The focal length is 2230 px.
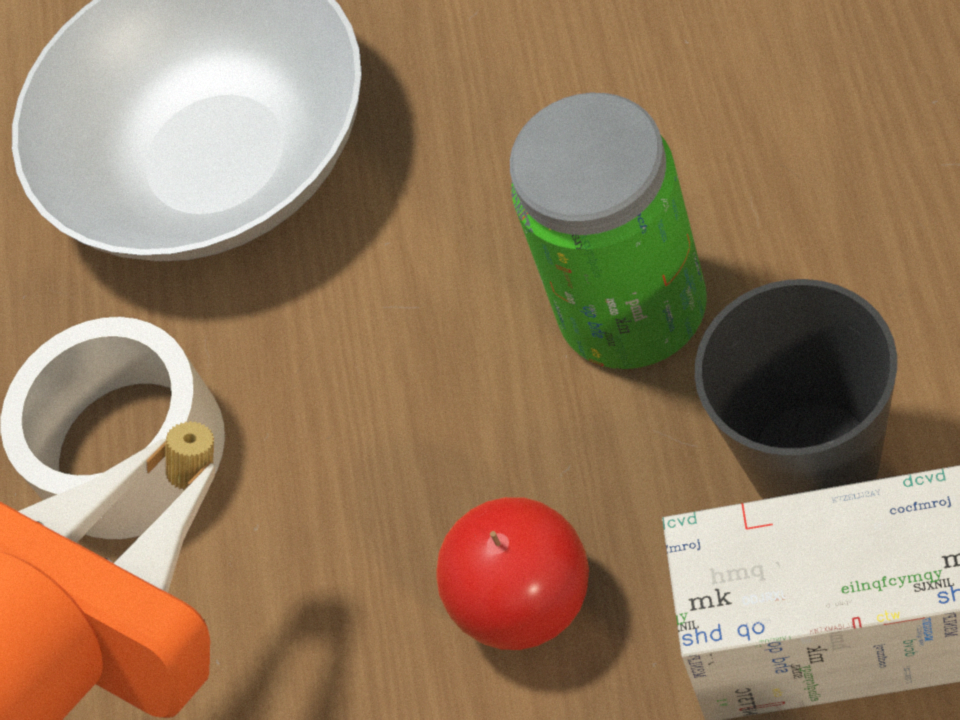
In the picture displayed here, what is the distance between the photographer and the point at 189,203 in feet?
3.846

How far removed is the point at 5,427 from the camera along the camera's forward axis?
3.521 ft

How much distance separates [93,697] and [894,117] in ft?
1.577

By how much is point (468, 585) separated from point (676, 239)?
18.1 centimetres

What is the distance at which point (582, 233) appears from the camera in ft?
3.174

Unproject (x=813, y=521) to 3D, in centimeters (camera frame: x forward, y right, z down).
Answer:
(92.5, 13.8, 6.7)

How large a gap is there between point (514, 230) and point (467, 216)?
2.7 centimetres

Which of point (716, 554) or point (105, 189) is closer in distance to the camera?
point (716, 554)

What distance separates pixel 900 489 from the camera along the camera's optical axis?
924mm

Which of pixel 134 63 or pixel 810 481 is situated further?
pixel 134 63

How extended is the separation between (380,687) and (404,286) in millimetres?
214

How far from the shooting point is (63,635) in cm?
86.3

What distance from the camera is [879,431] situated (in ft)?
3.123

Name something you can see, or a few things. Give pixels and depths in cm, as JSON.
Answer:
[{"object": "bowl", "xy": [185, 121], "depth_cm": 120.1}]

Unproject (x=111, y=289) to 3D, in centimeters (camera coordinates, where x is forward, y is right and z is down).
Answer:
(116.1, -19.2, -3.7)

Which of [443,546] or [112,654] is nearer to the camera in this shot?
[112,654]

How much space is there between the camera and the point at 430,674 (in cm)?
101.4

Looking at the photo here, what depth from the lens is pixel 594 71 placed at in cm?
116.2
